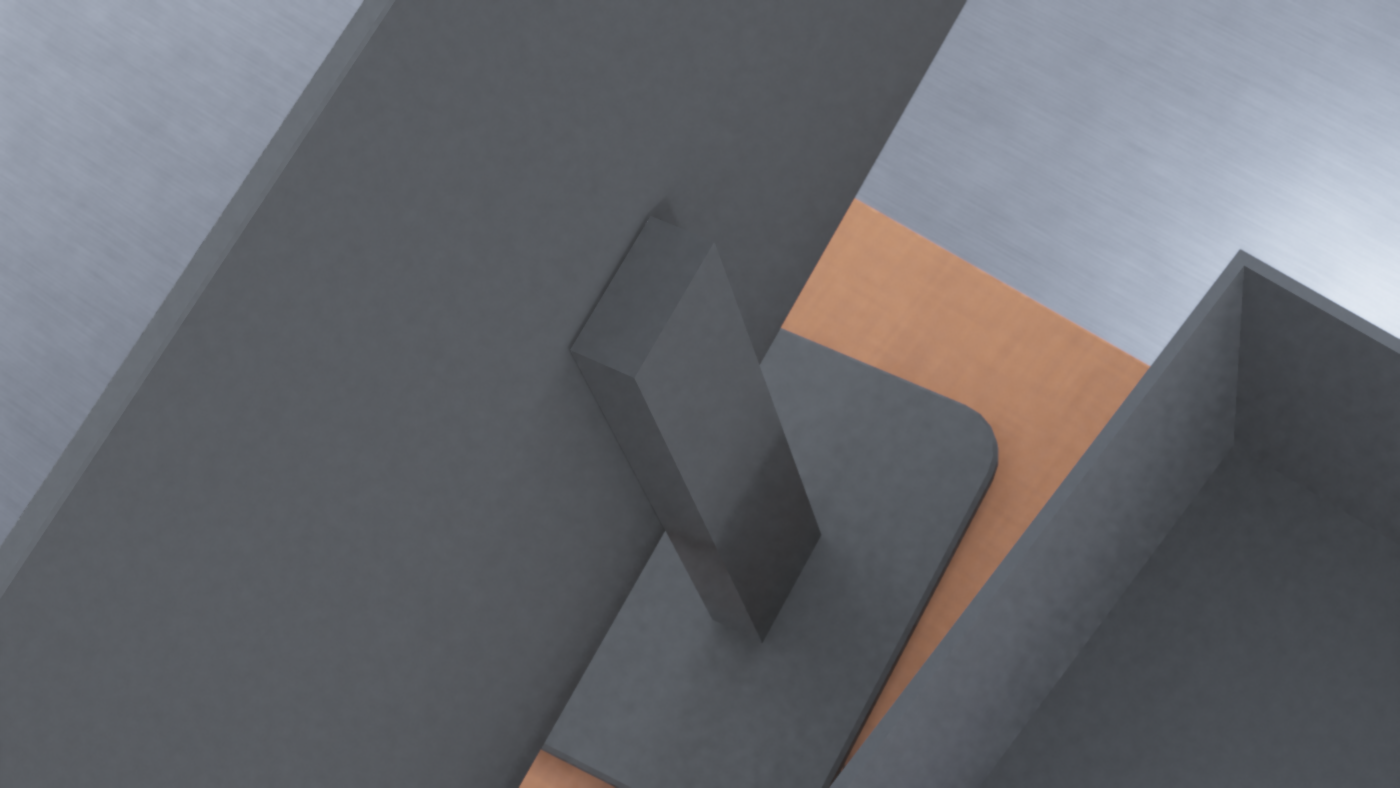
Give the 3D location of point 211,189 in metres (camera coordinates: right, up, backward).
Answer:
(-0.427, 0.179, -2.054)

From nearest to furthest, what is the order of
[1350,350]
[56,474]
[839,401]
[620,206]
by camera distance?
1. [56,474]
2. [620,206]
3. [1350,350]
4. [839,401]

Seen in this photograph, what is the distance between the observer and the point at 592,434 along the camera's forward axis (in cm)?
82.5

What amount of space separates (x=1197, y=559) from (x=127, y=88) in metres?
1.380

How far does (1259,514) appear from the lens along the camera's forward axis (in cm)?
100.0

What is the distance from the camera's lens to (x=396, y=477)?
70.4cm

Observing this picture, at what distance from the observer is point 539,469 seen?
79.6 cm

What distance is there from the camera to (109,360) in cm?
199.9

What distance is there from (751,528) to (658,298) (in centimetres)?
18.2

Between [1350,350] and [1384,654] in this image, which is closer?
[1350,350]

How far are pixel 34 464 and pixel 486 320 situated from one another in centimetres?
134.8

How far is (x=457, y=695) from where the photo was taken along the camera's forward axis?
2.651 feet

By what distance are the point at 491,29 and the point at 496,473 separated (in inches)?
6.77

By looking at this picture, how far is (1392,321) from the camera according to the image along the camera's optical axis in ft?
5.920

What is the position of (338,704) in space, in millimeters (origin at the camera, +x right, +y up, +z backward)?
(-112, -96, -729)

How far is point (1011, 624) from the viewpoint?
2.863ft

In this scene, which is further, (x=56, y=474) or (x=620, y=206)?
(x=620, y=206)

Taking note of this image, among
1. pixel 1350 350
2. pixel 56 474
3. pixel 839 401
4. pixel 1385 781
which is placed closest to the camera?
pixel 56 474

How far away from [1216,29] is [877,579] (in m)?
1.063

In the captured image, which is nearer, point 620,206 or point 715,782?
point 620,206

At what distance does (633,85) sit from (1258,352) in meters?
0.308

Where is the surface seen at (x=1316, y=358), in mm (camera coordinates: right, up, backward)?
(234, 13, -890)

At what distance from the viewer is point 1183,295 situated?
1845 mm
